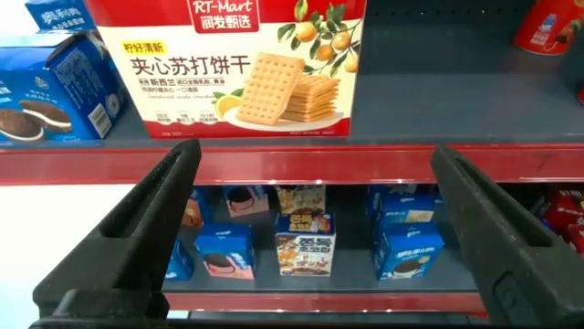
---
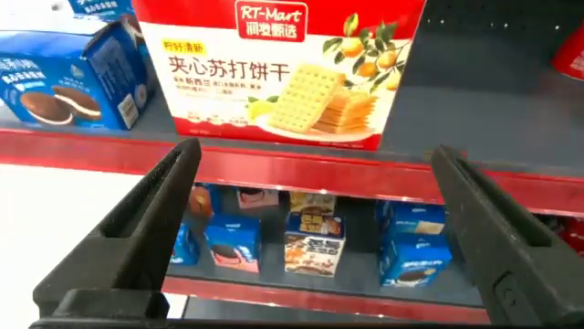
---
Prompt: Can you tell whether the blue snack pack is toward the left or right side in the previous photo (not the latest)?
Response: Right

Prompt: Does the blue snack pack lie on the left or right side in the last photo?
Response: Right

